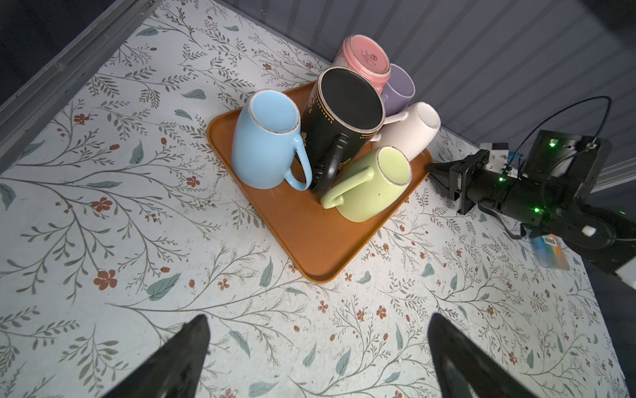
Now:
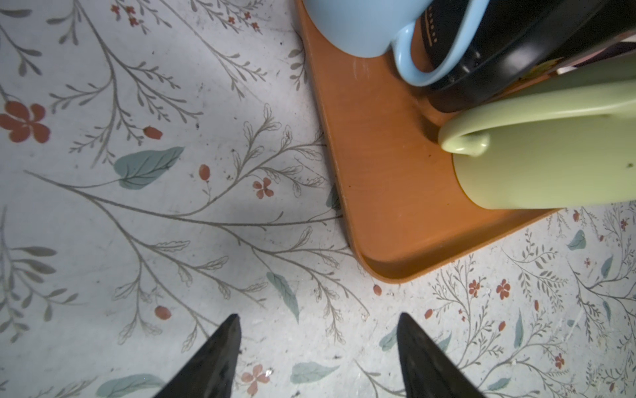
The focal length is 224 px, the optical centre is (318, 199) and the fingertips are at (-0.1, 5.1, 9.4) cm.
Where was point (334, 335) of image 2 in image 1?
[272, 362]
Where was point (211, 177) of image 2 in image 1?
[195, 285]
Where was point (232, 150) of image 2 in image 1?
[205, 268]
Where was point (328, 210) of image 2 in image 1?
[261, 288]
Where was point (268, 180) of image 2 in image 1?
[226, 279]
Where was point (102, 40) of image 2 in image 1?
[141, 232]
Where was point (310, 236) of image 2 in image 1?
[252, 305]
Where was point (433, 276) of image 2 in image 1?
[331, 313]
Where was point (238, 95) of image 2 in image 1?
[206, 240]
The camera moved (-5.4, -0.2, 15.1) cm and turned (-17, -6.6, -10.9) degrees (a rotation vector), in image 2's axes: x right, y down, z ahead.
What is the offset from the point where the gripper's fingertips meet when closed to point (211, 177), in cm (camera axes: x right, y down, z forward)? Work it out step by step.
Match in image 1: (195, 285)
Lens distortion: small, but non-square pixels can throw off triangulation
Depth ~ 12.7 cm
Right of the camera ~ -6.1 cm
Down from the camera ~ -1.1 cm
Offset = (right, down, depth) - fingertips = (-6.1, -1.1, 12.7) - (-0.1, 5.1, 9.4) = (-6.0, -6.2, 3.3) cm
Between the fingers? no
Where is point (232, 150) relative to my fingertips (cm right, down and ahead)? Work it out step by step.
Match in image 1: (205, 268)
Lens distortion: small, but non-square pixels can throw off triangulation
Depth ~ 13.1 cm
Right of the camera ~ -5.1 cm
Down from the camera ~ -2.7 cm
Offset = (right, down, depth) - fingertips = (-5.1, -2.7, 13.1) - (-0.1, 5.1, 9.4) = (-5.0, -7.8, 3.7) cm
Between the fingers? no
